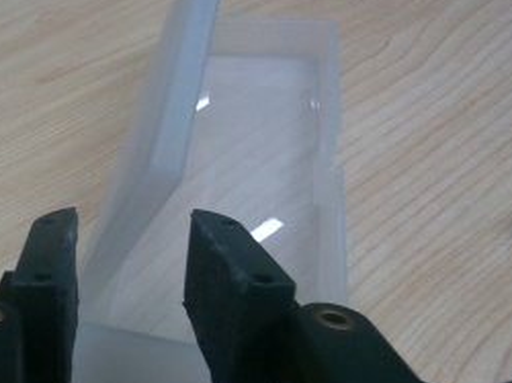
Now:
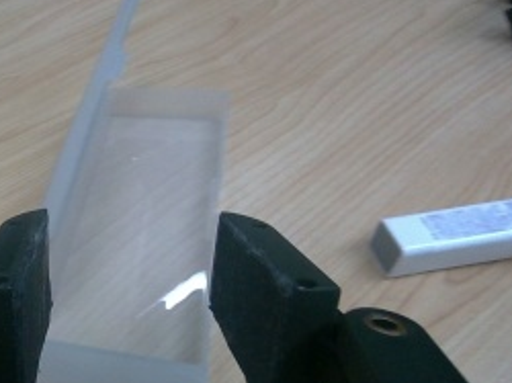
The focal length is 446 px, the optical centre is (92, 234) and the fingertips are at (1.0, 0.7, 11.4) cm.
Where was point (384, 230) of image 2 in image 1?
out of view
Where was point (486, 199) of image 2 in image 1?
out of view
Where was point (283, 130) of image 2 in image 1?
[402, 71]
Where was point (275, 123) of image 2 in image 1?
[391, 64]
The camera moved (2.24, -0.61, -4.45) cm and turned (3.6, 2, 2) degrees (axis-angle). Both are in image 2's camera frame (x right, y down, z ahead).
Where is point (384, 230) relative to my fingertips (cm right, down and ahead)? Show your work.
In image 1: out of view, so can't triangulate
Estimated depth ~ 18.5 cm
Right of the camera = (x - centre x) * depth / focal length = (384 - 92) * 18.5 / 446 = 12.1 cm
Down from the camera = (y - centre y) * depth / focal length = (230 - 234) * 18.5 / 446 = -0.2 cm
Offset = (right, down, depth) - fingertips = (12.1, -0.2, 18.5) - (1.0, 0.7, 11.4) = (11.1, -0.9, 7.1) cm
Would closing now pinch that exact spot? no
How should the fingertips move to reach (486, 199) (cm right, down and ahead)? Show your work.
In image 1: out of view, so can't triangulate
Estimated depth ~ 21.0 cm
Right of the camera ~ 18.8 cm
Down from the camera ~ -1.6 cm
Offset = (right, down, depth) - fingertips = (18.8, -1.6, 21.0) - (1.0, 0.7, 11.4) = (17.8, -2.3, 9.6) cm
Would closing now pinch that exact spot? no
